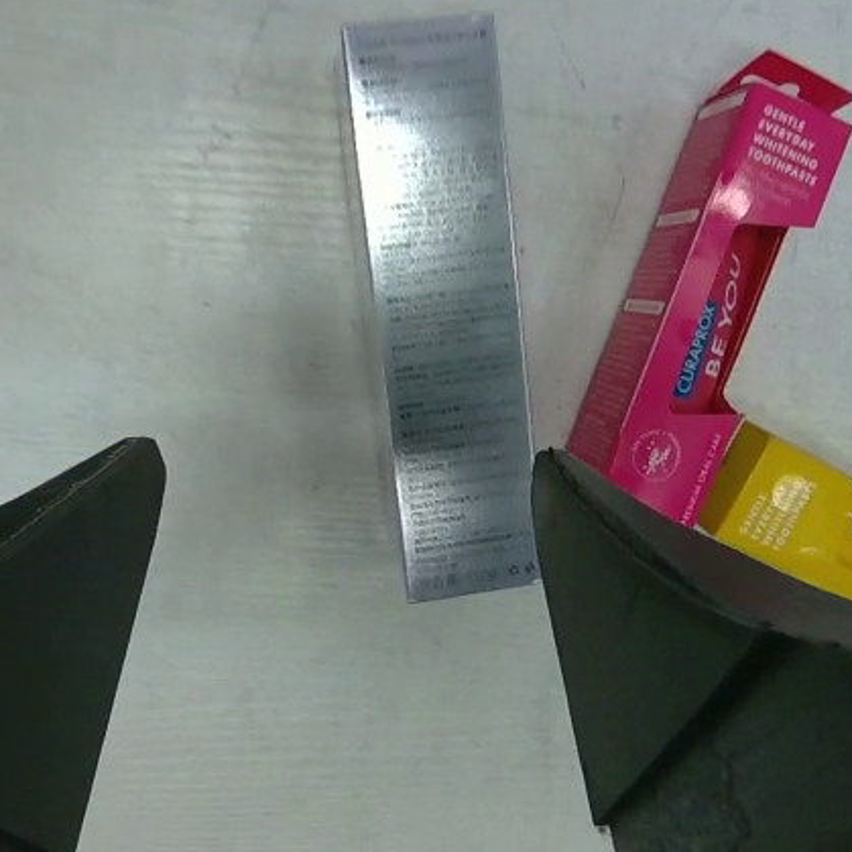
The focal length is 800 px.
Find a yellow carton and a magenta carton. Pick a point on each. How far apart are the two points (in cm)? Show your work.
Yellow carton: pixel (783, 507), depth ≈ 25.8 cm
Magenta carton: pixel (765, 145), depth ≈ 23.9 cm
Offset in the image plane ≈ 11.3 cm
Depth offset = 25.8 − 23.9 = 1.9 cm
Straight-line distance = √(offset in the image plane² + depth offset²) = √(11.3² + 1.9²) = 11.5 cm
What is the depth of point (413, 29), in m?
0.22
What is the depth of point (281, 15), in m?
0.25
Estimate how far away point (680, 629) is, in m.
0.08
